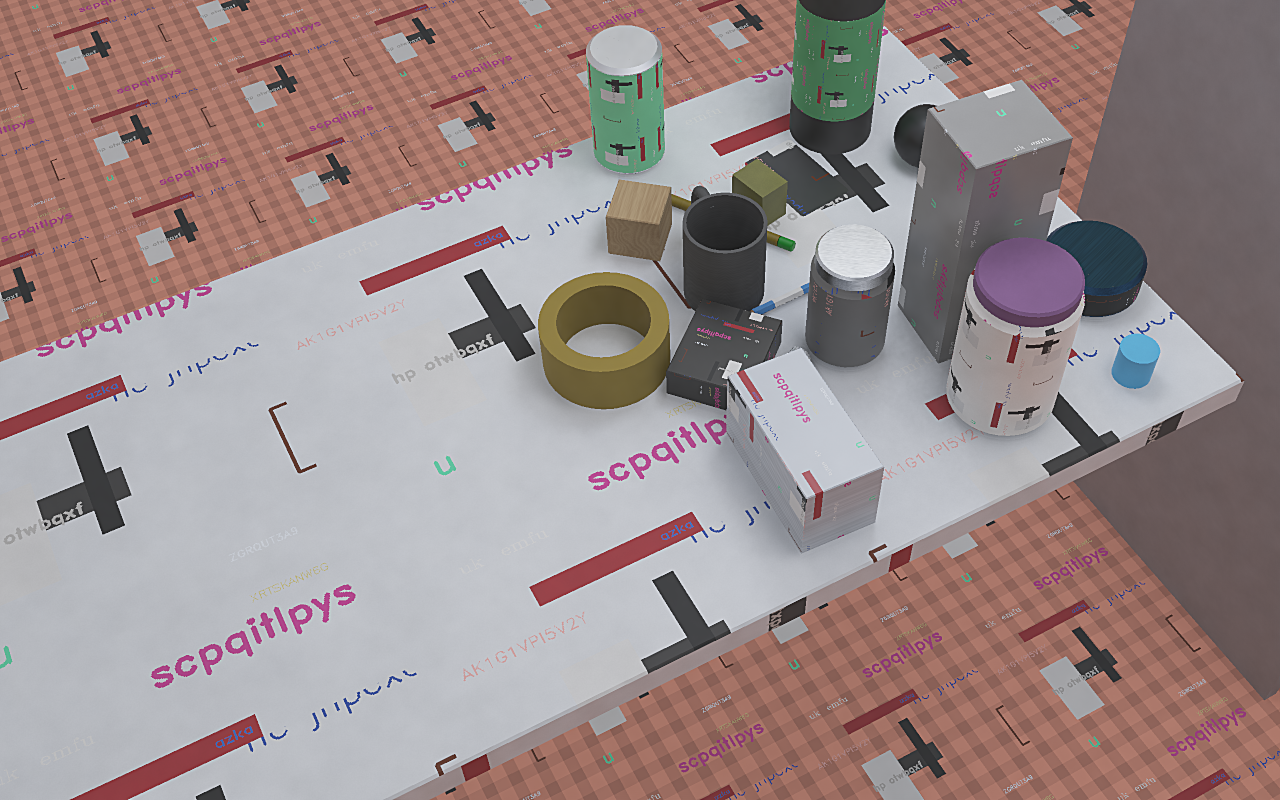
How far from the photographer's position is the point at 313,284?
1.282 metres

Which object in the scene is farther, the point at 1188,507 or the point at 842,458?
the point at 1188,507

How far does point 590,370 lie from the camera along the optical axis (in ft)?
3.773

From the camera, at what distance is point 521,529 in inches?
44.06

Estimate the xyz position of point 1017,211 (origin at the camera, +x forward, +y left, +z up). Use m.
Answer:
(1.089, -0.278, 0.139)

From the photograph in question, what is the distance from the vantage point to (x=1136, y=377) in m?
1.169

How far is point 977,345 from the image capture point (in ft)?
3.578

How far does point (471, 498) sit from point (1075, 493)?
1.303 metres

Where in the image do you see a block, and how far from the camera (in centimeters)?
(762,188), 127.8 centimeters

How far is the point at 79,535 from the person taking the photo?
1.130m

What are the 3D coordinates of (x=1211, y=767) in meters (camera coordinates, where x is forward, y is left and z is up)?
(1.918, -0.741, -0.476)

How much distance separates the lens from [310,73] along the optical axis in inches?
111.63

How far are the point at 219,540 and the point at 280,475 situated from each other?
0.070 m

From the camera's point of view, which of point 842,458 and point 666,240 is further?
point 666,240

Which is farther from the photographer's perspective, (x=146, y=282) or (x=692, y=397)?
(x=146, y=282)

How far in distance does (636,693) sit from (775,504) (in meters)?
0.177

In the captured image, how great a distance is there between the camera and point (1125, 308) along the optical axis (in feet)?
4.020

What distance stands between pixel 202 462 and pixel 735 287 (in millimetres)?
448
